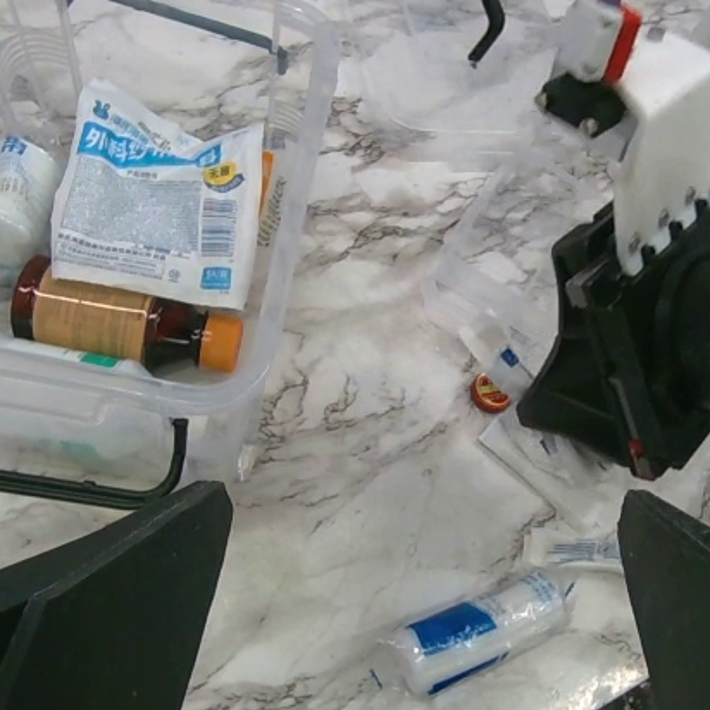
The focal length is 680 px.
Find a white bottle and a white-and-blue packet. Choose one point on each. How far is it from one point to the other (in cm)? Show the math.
White bottle: at (7, 190), depth ≈ 30.1 cm
White-and-blue packet: at (157, 193), depth ≈ 32.2 cm
Gap across the image ≈ 5.9 cm
Depth gap = 32.2 - 30.1 = 2.1 cm
Distance = sqrt(gap across the image^2 + depth gap^2) = sqrt(5.9^2 + 2.1^2) = 6.3 cm
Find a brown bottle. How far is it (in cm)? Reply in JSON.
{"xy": [123, 321], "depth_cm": 31.1}
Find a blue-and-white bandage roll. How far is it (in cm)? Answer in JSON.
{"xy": [467, 631], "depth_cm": 31.4}
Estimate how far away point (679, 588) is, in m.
0.109
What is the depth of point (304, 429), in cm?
36.3
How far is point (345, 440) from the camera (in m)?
0.367
